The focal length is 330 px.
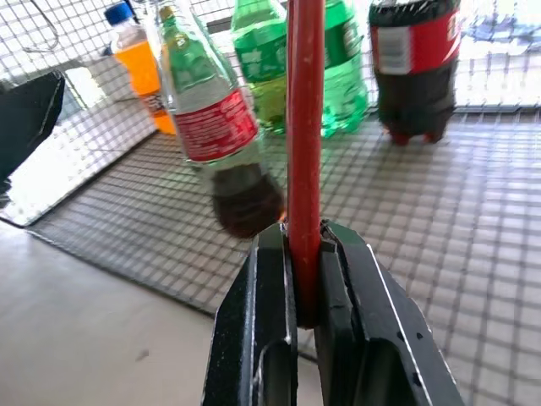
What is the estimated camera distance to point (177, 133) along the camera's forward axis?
0.218 meters

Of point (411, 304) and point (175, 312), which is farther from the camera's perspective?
point (175, 312)

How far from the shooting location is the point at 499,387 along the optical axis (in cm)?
14.1

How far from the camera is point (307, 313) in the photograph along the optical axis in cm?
7.6

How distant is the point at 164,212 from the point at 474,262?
0.256 metres

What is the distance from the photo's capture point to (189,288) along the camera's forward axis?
0.238 metres

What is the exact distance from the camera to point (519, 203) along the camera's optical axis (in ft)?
0.698

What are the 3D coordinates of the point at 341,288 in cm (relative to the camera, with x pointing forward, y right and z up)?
(6.6, 1.5, -1.7)

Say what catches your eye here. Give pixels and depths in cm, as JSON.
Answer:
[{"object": "opener", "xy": [304, 127], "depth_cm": 6.9}]

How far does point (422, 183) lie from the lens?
252 mm

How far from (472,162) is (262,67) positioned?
19.8 cm

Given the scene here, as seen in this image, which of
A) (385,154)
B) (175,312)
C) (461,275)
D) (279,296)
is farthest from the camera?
(385,154)

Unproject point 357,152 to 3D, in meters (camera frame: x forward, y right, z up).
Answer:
(0.306, 0.082, 0.046)

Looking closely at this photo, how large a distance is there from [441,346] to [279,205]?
13.4 cm

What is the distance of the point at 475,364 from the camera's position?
15.0 centimetres

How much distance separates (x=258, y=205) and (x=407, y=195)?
0.110 meters

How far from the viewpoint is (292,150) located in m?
0.071

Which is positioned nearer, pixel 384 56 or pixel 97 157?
pixel 384 56
